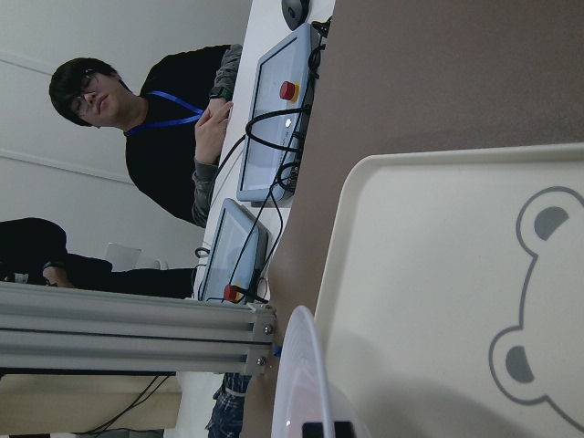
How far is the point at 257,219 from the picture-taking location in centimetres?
72.2

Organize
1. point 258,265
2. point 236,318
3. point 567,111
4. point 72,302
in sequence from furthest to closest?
point 258,265 → point 236,318 → point 72,302 → point 567,111

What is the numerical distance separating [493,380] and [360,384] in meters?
0.110

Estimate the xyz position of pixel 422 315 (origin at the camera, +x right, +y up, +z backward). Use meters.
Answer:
(0.081, -0.061, -0.263)

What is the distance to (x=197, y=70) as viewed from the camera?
4.434ft

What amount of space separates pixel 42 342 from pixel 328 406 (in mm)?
286

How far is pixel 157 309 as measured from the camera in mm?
381

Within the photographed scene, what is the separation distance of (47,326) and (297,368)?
0.697 ft

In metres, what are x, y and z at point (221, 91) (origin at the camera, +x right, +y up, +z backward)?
(-0.203, 0.356, -1.191)

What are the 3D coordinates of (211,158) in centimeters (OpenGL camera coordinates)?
(-21.9, 15.9, -112.7)

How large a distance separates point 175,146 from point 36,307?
3.443 feet

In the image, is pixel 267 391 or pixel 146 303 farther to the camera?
pixel 267 391

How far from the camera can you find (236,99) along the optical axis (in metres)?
1.076

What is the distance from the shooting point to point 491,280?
0.225 meters

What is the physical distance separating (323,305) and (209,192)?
83.8 cm

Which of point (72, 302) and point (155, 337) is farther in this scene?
point (155, 337)

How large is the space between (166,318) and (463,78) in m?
0.311

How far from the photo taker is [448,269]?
252mm

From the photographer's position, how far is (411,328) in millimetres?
269

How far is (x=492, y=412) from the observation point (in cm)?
21.1

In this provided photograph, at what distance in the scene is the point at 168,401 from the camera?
1030 mm

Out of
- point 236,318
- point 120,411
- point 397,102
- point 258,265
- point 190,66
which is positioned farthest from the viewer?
point 190,66

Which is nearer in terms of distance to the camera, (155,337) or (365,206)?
(365,206)
